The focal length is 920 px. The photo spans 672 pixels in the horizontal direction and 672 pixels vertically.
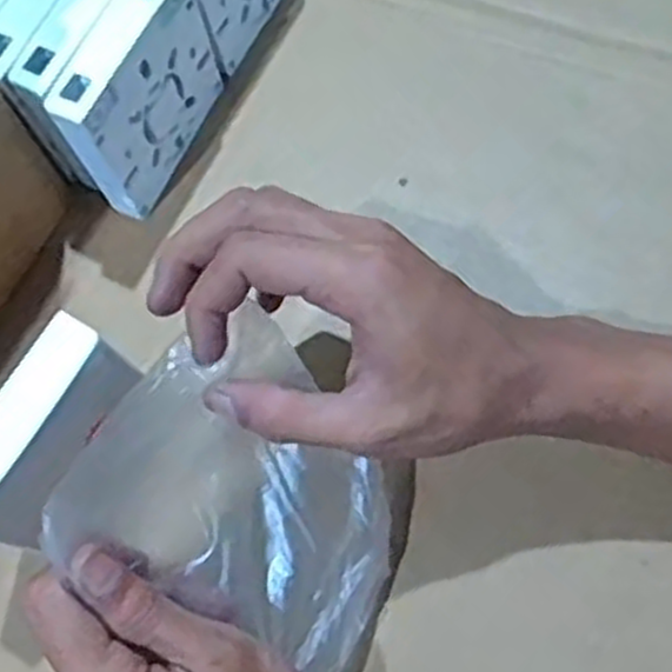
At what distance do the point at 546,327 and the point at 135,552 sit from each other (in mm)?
170

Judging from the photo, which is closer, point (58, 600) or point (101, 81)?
point (58, 600)

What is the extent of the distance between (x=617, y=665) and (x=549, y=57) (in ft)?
0.978

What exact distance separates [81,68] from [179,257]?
110 mm

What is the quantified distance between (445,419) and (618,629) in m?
0.134

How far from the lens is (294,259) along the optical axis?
30.8cm

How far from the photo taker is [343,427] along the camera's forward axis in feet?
1.051

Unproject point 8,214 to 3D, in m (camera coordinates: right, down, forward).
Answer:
(-0.149, -0.055, 0.432)

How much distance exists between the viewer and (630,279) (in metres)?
0.424

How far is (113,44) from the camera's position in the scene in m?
0.395

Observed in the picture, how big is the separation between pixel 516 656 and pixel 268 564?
0.373 feet

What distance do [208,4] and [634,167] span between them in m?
0.220

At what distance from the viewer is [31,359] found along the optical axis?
0.351 meters

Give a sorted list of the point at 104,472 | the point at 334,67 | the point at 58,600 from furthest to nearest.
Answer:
the point at 334,67
the point at 104,472
the point at 58,600

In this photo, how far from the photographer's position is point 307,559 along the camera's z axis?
35.0 centimetres

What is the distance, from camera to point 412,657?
0.378 m

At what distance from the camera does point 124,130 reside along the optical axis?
41.8 cm

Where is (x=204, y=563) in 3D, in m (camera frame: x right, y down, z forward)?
(-0.047, 0.082, 0.334)

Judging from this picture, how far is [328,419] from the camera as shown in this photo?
32.2 centimetres

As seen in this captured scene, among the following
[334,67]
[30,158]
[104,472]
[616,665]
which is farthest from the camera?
[334,67]

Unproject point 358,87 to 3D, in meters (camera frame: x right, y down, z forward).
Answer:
(0.012, -0.127, 0.473)

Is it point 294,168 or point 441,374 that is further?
point 294,168

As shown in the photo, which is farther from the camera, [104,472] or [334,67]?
[334,67]
